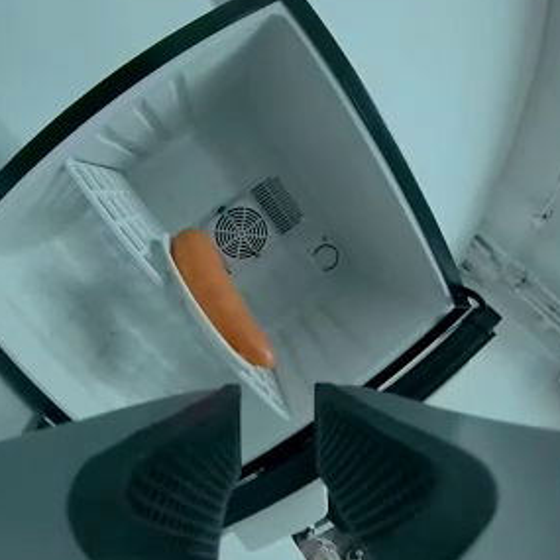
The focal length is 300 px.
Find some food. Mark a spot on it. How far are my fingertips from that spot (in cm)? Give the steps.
Where the fingertips would meet: pixel (294, 377), depth ≈ 11.0 cm
Food: pixel (201, 268), depth ≈ 29.3 cm
Ahead = object depth − fingertip depth = 29.3 − 11.0 = 18.3 cm
Right of the fingertips ≈ -8.1 cm
Down from the fingertips ≈ -2.6 cm
Straight-line distance = √(ahead² + right² + down²) = √(18.3² + (-8.1)² + (-2.6)²) = 20.2 cm
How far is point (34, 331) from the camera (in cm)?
27.0
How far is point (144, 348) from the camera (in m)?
0.447
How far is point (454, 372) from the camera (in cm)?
28.6
